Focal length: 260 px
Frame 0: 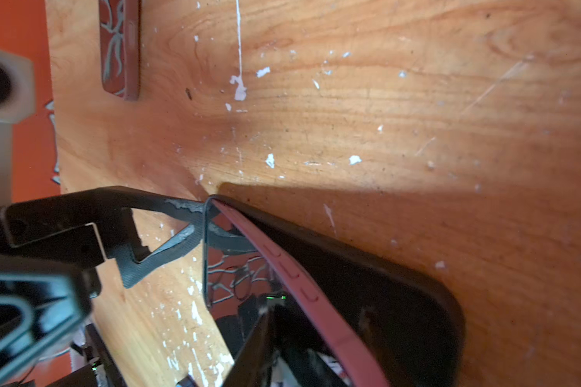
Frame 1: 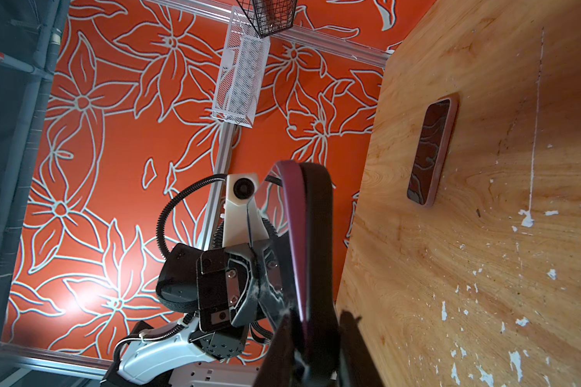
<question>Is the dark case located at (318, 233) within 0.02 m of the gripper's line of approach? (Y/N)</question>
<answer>N</answer>
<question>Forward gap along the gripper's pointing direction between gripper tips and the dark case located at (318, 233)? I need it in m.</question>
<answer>0.009 m</answer>
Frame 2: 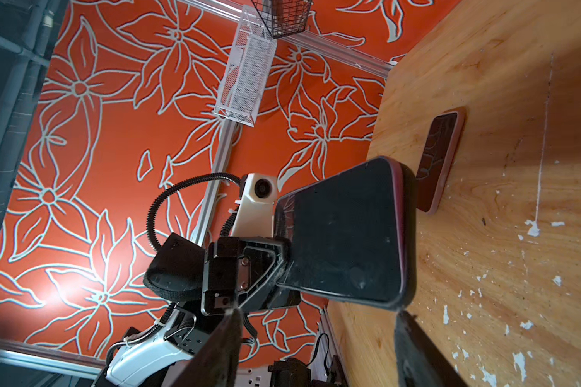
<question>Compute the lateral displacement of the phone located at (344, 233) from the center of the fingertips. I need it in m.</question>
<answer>right: 0.018 m</answer>
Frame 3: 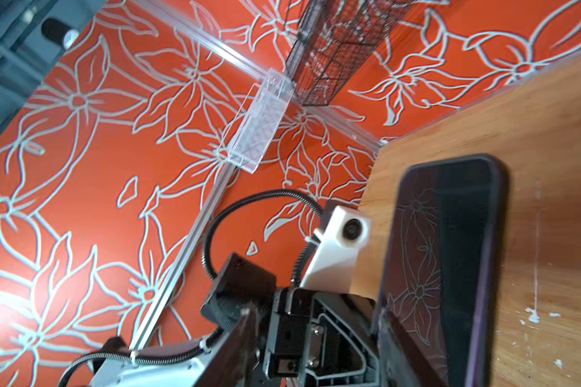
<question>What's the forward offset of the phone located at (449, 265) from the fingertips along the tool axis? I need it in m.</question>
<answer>0.259 m</answer>
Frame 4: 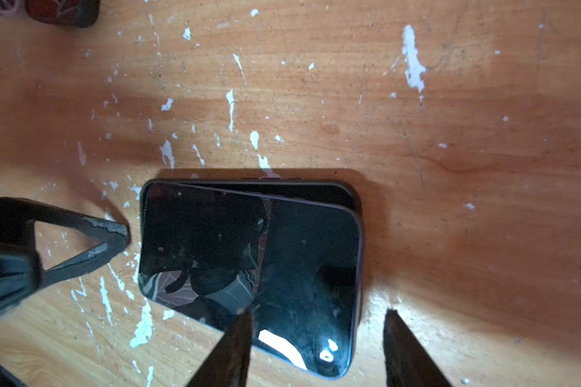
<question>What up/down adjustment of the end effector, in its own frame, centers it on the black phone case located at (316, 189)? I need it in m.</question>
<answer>up: 0.025 m</answer>
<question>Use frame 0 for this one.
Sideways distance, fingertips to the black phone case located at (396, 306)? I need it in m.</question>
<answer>right: 0.029 m</answer>
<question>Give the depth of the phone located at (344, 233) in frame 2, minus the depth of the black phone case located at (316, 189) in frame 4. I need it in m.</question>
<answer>0.027 m</answer>
